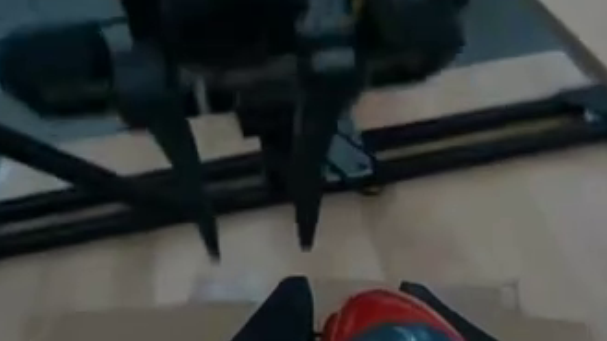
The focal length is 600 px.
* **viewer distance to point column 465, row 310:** 52.9 centimetres
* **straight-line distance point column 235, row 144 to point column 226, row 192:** 9.6 centimetres
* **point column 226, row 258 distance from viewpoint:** 60.7 centimetres
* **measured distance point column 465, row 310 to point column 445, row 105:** 30.7 centimetres
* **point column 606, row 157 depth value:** 65.7 centimetres
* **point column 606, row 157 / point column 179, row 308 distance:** 48.0 centimetres
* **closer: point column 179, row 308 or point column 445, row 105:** point column 179, row 308
